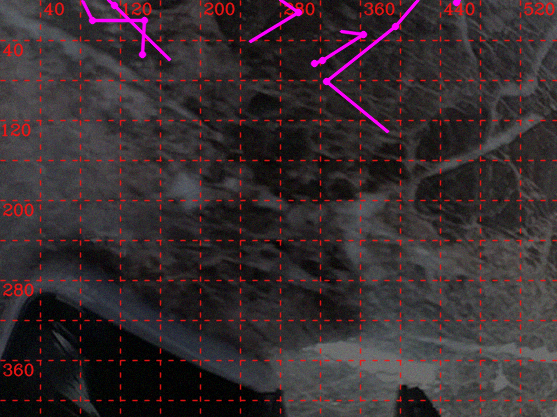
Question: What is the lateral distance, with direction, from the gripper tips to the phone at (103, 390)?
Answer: 6.3 centimeters left or so.

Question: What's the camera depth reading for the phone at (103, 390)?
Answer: 8.8 centimeters, roughly.

